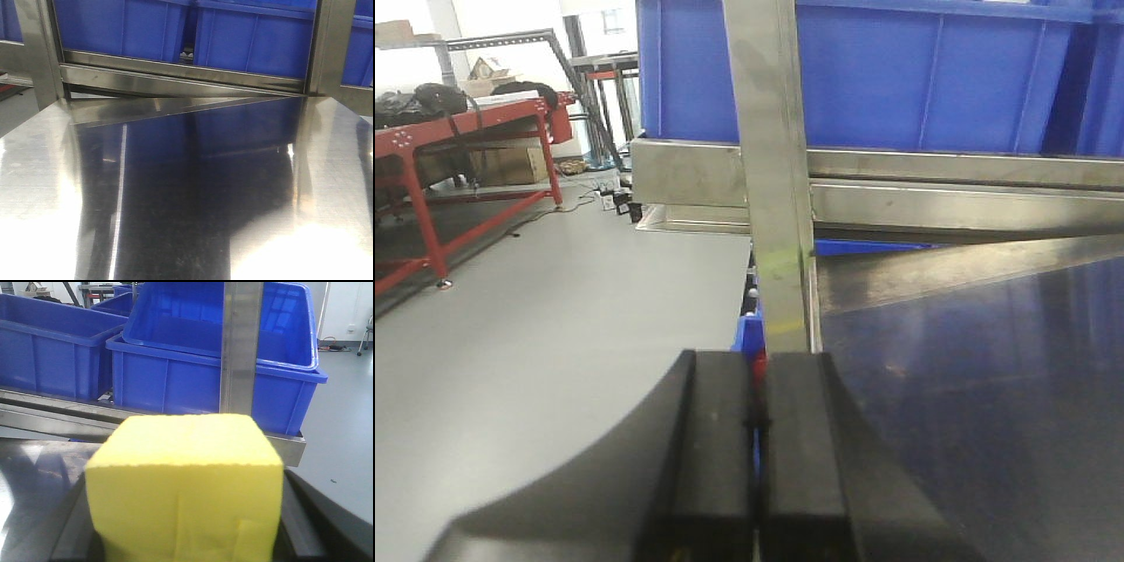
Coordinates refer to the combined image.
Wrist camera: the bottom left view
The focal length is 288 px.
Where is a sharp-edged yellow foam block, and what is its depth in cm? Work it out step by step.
Pixel: (185, 462)
Endpoints: (87, 487), (282, 487)
Size in pixels = 282 - 87 = 195 px
True size: about 5.3 cm
Distance = focal length * true size / size in pixels = 288 * 5.3 / 195 = 7.8 cm
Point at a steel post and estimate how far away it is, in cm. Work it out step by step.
Pixel: (239, 346)
Endpoints: (222, 346), (257, 349)
Size in pixels = sqrt((257 - 222)^2 + (349 - 346)^2) = 35 px
True size: about 6.1 cm
Distance = focal length * true size / size in pixels = 288 * 6.1 / 35 = 50.2 cm
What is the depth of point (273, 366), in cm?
59.7
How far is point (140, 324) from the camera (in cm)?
69.0
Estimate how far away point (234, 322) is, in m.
0.496
